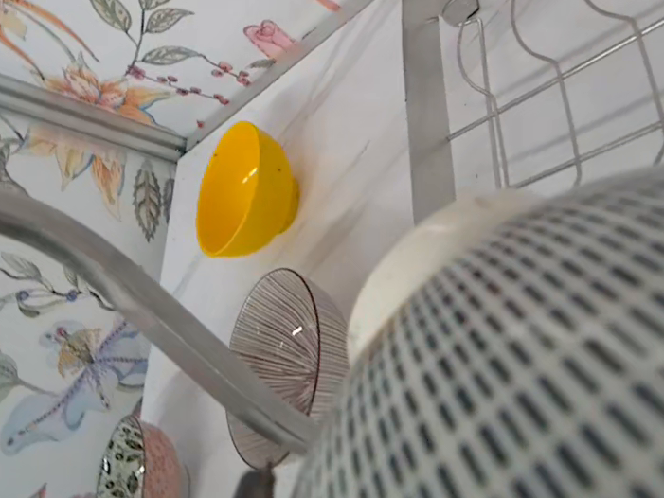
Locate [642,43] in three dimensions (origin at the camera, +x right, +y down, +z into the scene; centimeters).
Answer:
(12.8, -8.2, 26.3)

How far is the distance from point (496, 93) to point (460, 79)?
0.031 metres

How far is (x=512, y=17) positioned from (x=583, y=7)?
0.039 meters

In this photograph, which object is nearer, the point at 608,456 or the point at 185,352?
the point at 608,456

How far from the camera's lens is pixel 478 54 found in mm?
339

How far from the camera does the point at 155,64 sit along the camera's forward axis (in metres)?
0.710

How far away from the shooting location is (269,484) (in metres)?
0.094

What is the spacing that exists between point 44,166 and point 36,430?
11.51 inches

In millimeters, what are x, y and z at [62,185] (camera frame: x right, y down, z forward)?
(-347, -80, 791)

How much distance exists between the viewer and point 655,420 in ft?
0.159

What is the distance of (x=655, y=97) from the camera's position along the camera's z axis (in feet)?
0.836

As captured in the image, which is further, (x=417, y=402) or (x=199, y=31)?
(x=199, y=31)

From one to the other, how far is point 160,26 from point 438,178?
437 millimetres

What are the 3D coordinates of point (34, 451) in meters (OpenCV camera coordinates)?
(-0.334, 0.205, 0.731)

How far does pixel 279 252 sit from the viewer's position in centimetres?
55.6

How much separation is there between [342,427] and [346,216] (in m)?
0.421

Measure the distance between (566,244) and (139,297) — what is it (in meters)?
0.183

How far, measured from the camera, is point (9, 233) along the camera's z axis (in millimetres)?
213

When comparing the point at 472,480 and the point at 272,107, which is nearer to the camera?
the point at 472,480

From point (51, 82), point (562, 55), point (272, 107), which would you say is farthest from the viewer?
point (51, 82)

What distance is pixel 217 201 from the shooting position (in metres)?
0.579

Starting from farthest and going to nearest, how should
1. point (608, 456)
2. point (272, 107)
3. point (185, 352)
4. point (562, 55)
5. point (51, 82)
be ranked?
point (51, 82) → point (272, 107) → point (562, 55) → point (185, 352) → point (608, 456)

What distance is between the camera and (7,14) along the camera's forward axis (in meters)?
0.631
